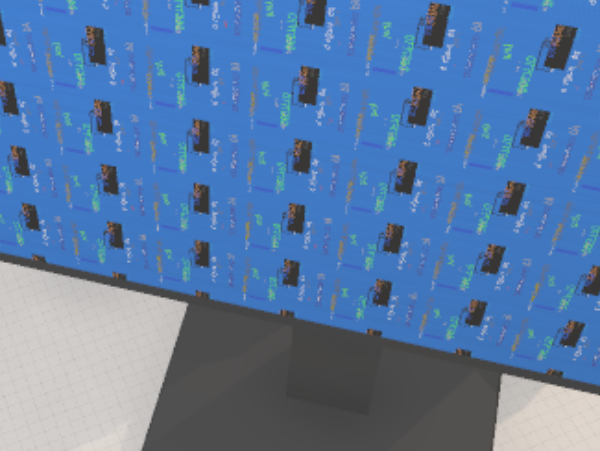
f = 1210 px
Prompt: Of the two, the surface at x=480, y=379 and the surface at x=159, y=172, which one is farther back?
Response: The surface at x=480, y=379.

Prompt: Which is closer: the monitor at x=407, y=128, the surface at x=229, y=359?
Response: The monitor at x=407, y=128.

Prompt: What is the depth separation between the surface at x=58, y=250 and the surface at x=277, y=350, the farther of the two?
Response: 4.8 inches.

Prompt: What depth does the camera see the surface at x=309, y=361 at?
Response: 30.4 inches.

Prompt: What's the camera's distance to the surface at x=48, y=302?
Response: 33.8 inches.

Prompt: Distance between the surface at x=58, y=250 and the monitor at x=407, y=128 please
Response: 9.9 inches.

